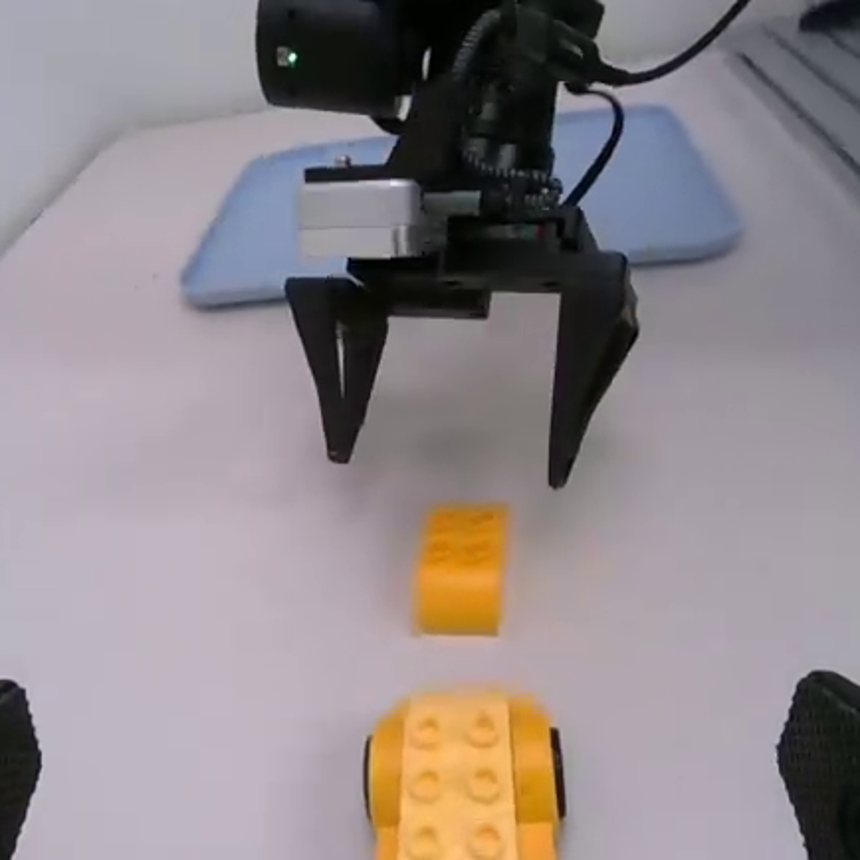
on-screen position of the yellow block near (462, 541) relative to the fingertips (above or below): above
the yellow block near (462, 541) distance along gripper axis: 190 mm
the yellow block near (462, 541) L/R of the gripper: right
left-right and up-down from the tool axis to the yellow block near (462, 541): right 21 mm; down 101 mm
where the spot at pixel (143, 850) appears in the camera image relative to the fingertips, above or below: below
